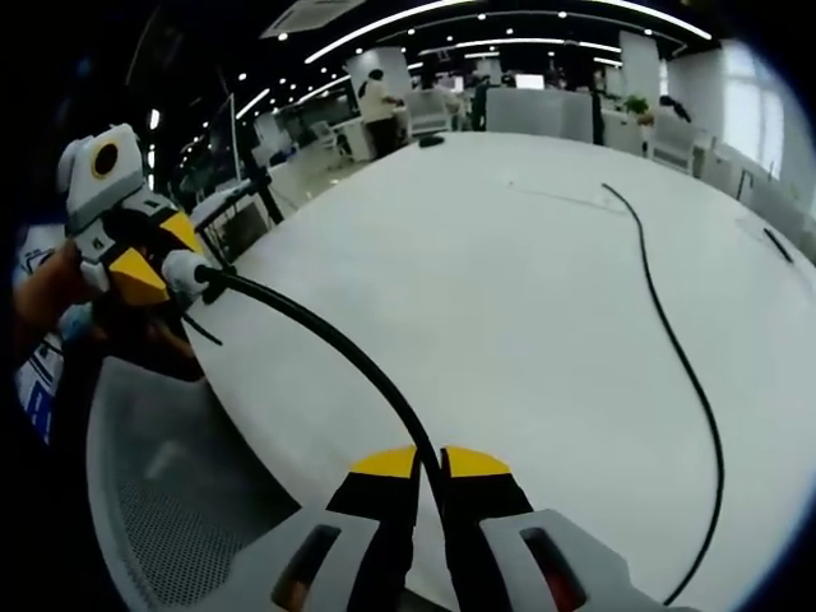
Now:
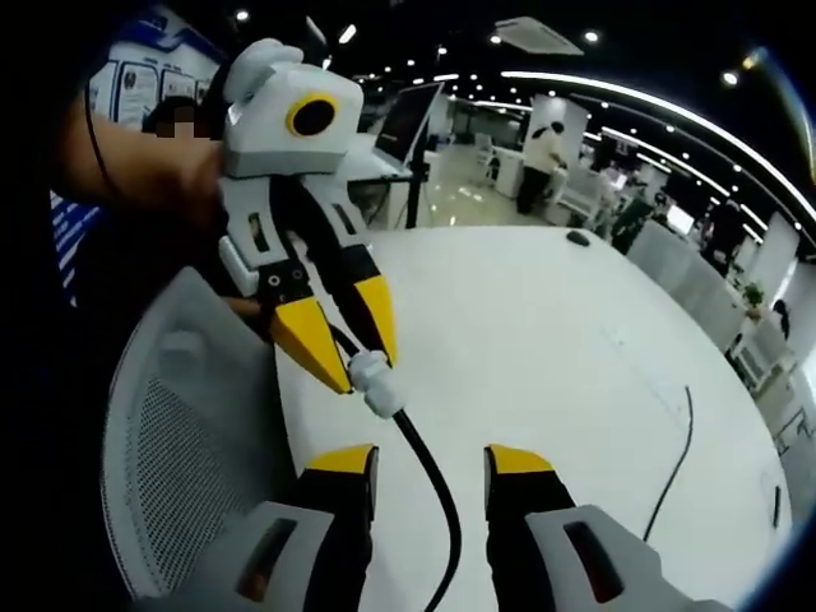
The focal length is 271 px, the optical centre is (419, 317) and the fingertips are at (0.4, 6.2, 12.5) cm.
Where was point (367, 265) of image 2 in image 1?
[171, 214]
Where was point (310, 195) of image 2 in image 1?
[129, 209]
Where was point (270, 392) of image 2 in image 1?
[223, 419]
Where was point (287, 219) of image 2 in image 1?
[118, 233]
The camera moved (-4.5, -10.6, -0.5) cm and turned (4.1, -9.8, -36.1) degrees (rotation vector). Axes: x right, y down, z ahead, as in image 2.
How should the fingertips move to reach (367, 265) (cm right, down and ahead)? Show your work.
Same point in image 1: (171, 214)
Lens distortion: too large to triangulate
Depth ≈ 14.1 cm
Right of the camera = (x - centre x) × depth / focal length = (367 - 419) × 14.1 / 271 = -2.7 cm
Down from the camera = (y - centre y) × depth / focal length = (265 - 317) × 14.1 / 271 = -2.7 cm
From the fingertips = (right, down, depth) - fingertips = (-2.7, -2.7, 14.1) - (0.4, 6.2, 12.5) = (-3.1, -8.9, 1.6) cm
Between the fingers? no
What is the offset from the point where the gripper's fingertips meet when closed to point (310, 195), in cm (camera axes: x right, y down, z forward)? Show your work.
Same point in image 1: (129, 209)
Lens distortion: too large to triangulate
Depth ≈ 13.5 cm
Right of the camera ≈ -6.3 cm
Down from the camera ≈ -7.0 cm
From the fingertips = (right, down, depth) - fingertips = (-6.3, -7.0, 13.5) - (0.4, 6.2, 12.5) = (-6.7, -13.2, 1.0) cm
Between the fingers? no
